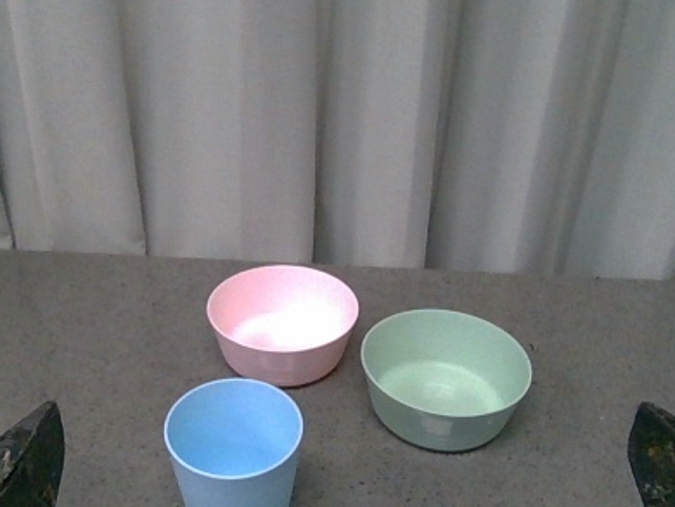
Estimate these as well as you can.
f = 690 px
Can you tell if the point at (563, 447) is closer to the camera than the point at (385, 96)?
yes
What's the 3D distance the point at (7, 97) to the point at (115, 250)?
~17.9 centimetres
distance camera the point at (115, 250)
~69.6 centimetres
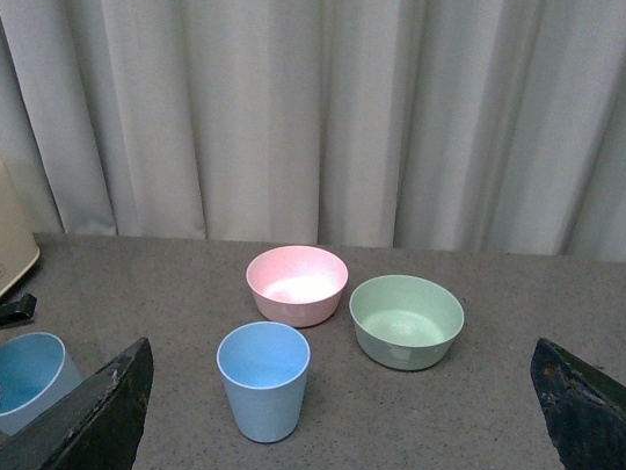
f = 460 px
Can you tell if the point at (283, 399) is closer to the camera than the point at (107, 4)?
yes
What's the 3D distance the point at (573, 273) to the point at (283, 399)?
~48.1 centimetres
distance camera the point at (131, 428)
~8.6 centimetres
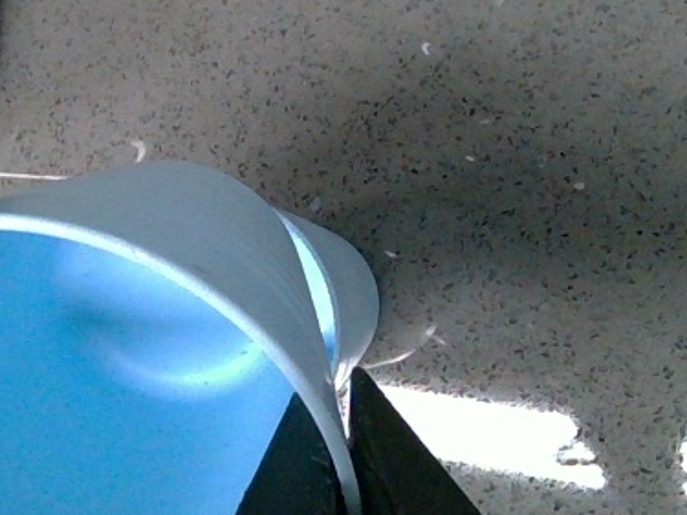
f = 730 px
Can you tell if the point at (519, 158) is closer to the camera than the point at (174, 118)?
yes
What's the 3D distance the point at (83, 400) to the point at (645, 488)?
~18.5 centimetres
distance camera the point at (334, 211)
~27.7 centimetres
